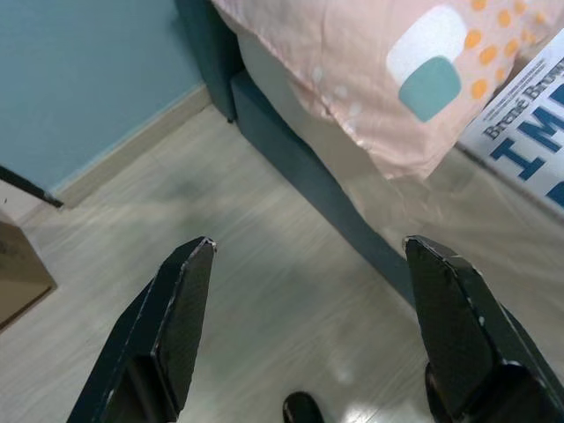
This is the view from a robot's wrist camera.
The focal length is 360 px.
### I wonder if point [384, 231] is further away from the camera than the pale wood floor @ [242, 291]. Reply YES or NO.
NO

### Is point [298, 213] farther from the camera than point [509, 100]? Reply YES or NO.
YES

### How much distance separates the camera from point [389, 159]? No need to be exact.
13 inches

### Give the depth of point [224, 313] relative to the camera. No need to be exact.
29 inches

### How much distance lies between the pale wood floor @ [242, 291] and point [224, 313], point to point? No need to be exact.
2 inches

### From the camera, how far is point [361, 114]? No need to be exact.
13 inches

### What depth does the camera see point [374, 169] at? No need to be exact.
18 inches

### How far are point [374, 169] and point [384, 231] from each other? No need to be exact.
4 inches

